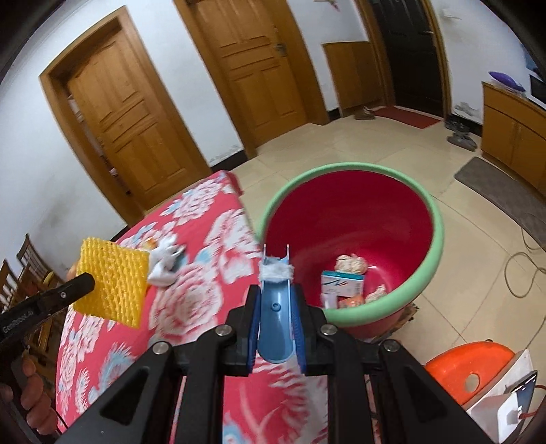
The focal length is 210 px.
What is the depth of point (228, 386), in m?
0.141
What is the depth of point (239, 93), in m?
1.648
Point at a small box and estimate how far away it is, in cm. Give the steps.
Pixel: (340, 284)
Opposite edges: (340, 296), (343, 272)
Apparent size = sqrt((343 - 340)**2 + (296 - 272)**2) = 24 px
True size ~ 4.9 cm
Distance = focal length * true size / apparent size = 210 * 4.9 / 24 = 42.9 cm
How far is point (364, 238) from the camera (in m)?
0.406
